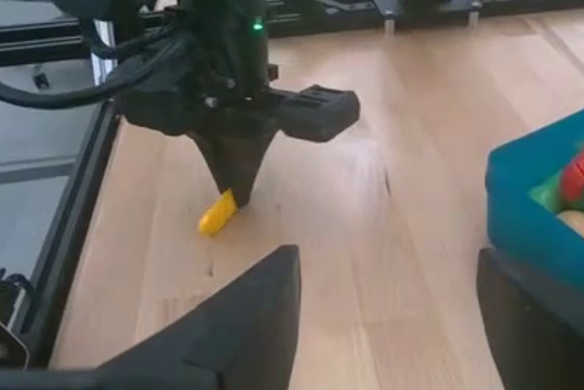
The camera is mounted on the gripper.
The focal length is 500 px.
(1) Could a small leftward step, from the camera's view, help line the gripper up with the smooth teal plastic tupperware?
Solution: no
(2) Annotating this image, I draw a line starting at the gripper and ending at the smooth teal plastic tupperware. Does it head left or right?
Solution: right
